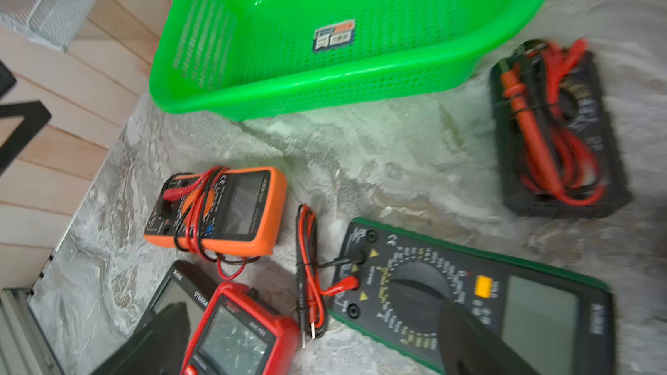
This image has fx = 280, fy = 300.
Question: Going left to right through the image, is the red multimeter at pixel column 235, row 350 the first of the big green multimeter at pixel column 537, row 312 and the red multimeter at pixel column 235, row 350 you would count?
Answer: yes

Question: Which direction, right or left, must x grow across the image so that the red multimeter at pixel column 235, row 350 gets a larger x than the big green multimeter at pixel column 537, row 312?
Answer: left

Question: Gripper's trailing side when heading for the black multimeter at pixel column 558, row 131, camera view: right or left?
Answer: left

